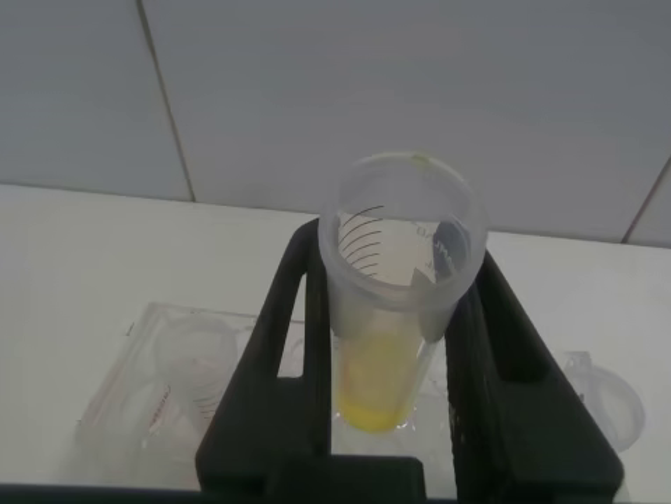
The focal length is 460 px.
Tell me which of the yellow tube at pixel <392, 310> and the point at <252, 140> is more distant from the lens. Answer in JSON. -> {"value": "point at <252, 140>"}
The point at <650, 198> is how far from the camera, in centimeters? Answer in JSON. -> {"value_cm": 36.2}
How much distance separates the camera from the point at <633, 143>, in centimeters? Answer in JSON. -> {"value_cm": 33.4}
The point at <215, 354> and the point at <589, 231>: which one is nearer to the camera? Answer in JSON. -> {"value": "point at <215, 354>"}
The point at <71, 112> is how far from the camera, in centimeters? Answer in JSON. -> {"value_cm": 40.3}
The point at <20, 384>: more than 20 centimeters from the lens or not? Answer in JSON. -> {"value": true}
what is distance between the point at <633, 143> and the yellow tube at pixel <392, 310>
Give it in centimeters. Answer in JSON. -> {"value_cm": 33.4}
